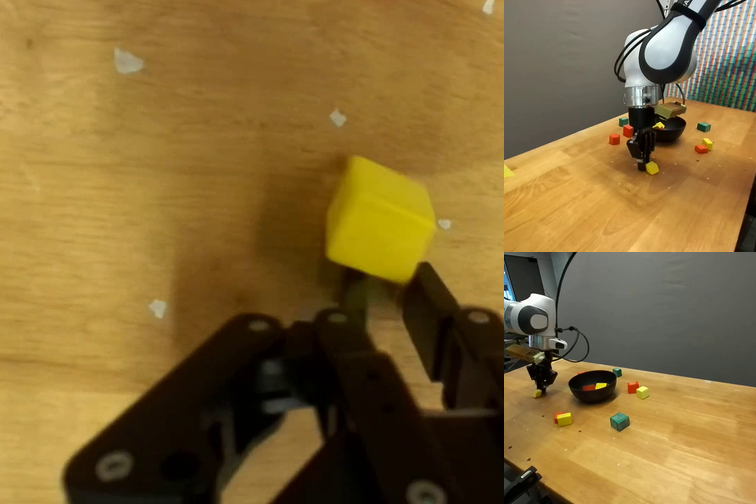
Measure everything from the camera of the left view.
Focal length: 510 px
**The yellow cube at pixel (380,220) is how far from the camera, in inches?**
5.2in.

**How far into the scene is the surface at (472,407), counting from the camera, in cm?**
11.8cm.

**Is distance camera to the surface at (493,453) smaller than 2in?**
No.

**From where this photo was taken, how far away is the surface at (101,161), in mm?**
153mm.

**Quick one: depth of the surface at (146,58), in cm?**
14.8cm.

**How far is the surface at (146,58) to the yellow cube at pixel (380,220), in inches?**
3.2in.

